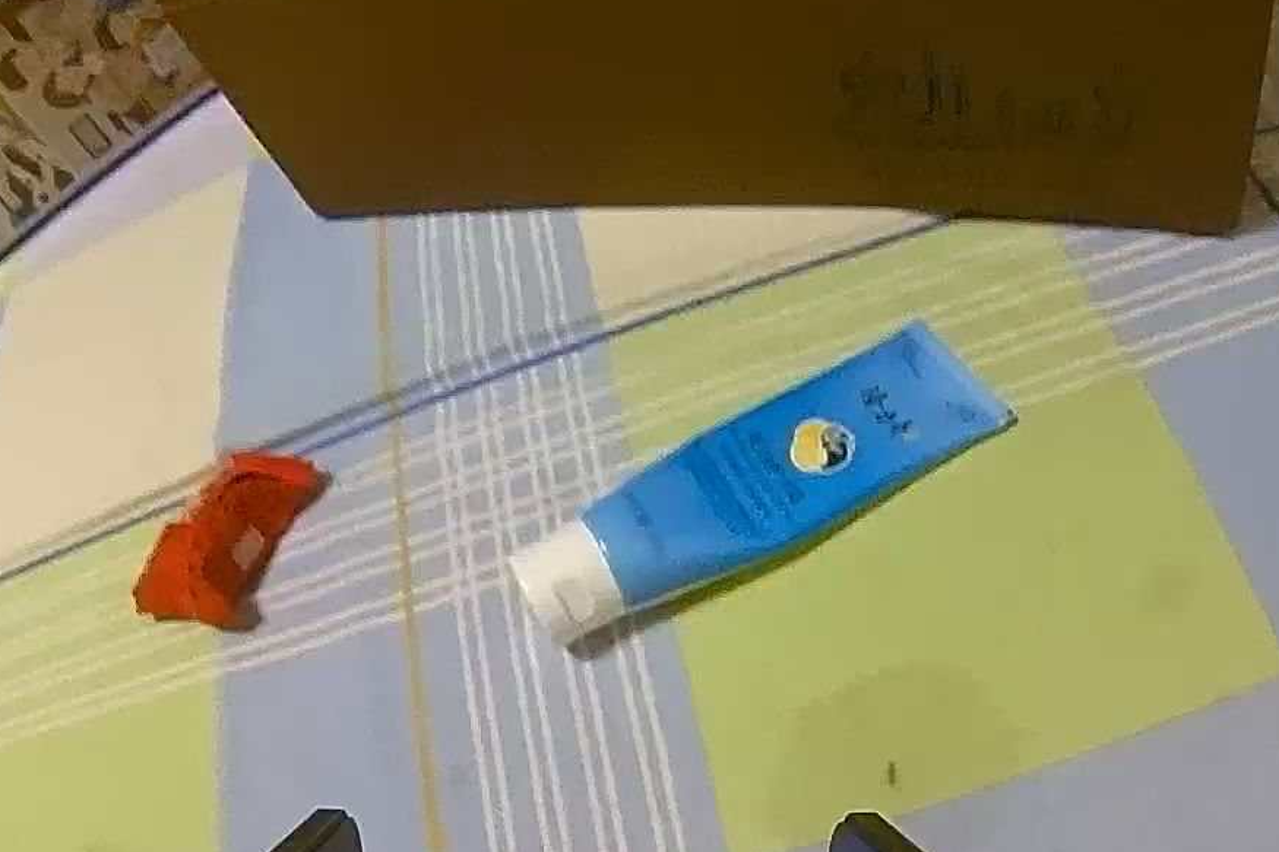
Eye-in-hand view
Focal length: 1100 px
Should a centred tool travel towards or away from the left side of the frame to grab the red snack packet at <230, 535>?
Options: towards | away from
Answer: towards
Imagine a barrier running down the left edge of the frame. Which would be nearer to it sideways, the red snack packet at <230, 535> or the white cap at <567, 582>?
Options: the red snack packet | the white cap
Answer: the red snack packet
